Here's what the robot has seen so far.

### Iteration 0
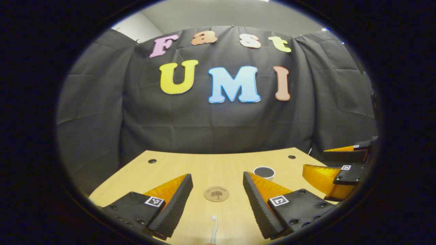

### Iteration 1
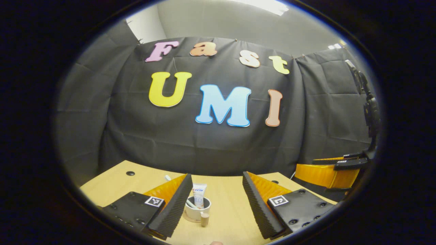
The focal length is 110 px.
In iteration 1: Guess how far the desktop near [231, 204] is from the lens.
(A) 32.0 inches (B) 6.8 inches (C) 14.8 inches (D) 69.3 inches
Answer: (C) 14.8 inches
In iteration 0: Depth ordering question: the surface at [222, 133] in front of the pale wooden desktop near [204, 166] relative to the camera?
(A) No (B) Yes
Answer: (A) No
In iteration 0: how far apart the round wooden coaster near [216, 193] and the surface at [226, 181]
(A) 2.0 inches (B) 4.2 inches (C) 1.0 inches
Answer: (B) 4.2 inches
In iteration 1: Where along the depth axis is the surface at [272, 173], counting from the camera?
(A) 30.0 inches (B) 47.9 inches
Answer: (A) 30.0 inches
